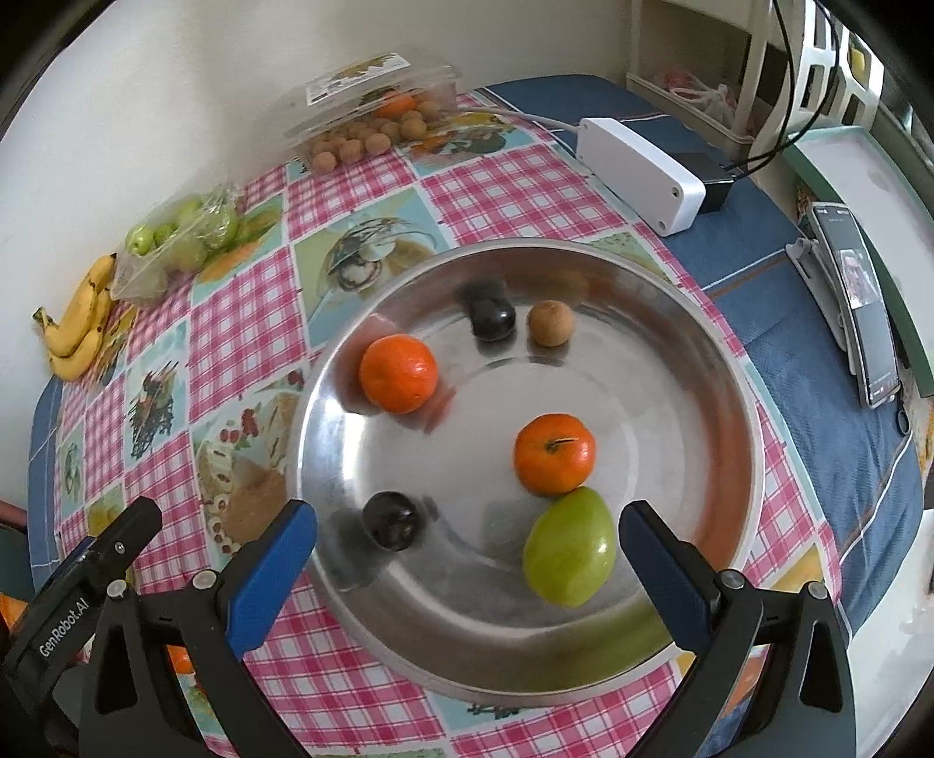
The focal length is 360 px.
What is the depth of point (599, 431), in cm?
17.5
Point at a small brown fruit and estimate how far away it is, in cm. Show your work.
Position in the image: (549, 319)
Edges: (551, 300), (551, 347)
Apparent size = 347 - 300 = 47 px
Actual size ~ 2.5 cm
Distance from the camera = focal length * actual size / apparent size = 360 * 2.5 / 47 = 19.1 cm
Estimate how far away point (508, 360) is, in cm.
19.6
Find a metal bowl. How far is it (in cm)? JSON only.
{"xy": [449, 611], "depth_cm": 15.3}
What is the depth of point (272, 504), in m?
0.188
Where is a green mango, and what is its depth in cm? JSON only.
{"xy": [569, 556], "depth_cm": 12.7}
